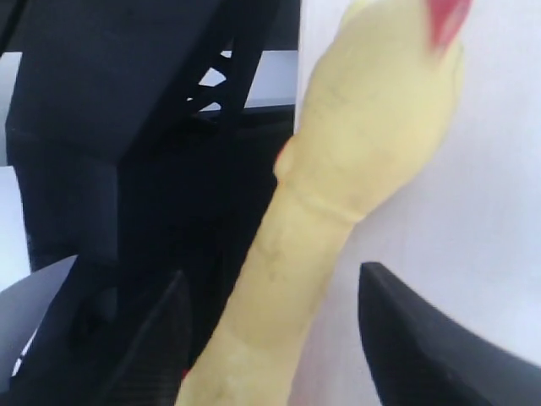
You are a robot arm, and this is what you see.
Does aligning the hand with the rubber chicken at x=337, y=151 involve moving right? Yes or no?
yes
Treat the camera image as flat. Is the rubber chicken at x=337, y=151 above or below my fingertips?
above
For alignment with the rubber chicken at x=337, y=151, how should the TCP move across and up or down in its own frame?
right 1.7cm, up 4.3cm
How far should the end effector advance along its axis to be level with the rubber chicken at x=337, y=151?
0.5cm
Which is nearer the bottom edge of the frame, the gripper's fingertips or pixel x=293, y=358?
pixel x=293, y=358
